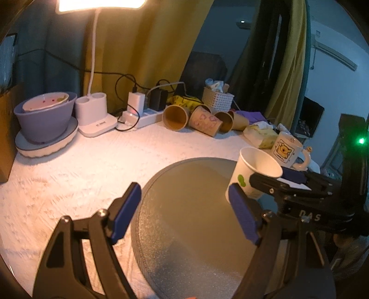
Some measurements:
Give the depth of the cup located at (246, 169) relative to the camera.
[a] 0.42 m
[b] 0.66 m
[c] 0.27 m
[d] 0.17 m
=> d
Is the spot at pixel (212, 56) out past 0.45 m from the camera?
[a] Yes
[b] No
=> a
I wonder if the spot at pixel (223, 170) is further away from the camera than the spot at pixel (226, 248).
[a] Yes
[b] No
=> a
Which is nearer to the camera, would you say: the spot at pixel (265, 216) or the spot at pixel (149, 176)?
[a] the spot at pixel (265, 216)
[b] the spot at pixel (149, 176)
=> a
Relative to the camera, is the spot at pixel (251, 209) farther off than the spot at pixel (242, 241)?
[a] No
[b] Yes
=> a
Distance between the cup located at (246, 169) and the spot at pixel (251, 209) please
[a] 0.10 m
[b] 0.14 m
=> a
